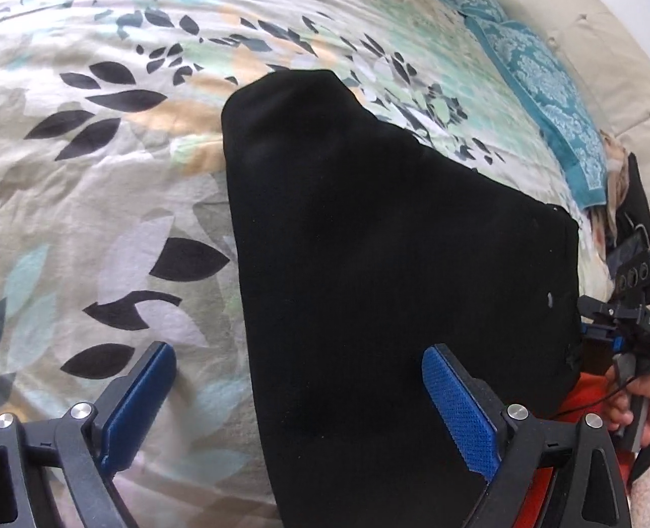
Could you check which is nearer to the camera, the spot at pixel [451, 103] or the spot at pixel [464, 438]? the spot at pixel [464, 438]
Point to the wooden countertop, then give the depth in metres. No wooden countertop in view, so I can't say.
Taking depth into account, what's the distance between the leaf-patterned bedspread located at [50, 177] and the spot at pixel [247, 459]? 0.152 meters
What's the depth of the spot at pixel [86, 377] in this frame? 0.085 meters
